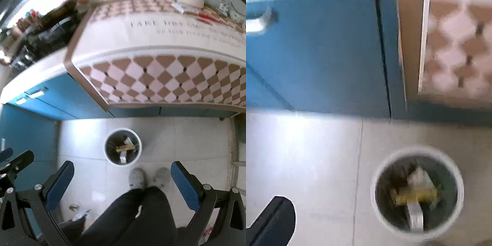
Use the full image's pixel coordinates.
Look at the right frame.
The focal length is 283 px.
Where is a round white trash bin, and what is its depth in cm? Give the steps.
Position in the image: (454, 172)
Opposite edges: (398, 232), (439, 150)
Span in the image = sqrt((439 - 398)^2 + (232 - 150)^2) = 92 px
Real span: about 24.9 cm
Distance = focal length * real span / span in the image = 283 * 24.9 / 92 = 76.6 cm
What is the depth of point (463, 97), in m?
0.56
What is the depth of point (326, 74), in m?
0.59
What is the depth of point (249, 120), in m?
1.03
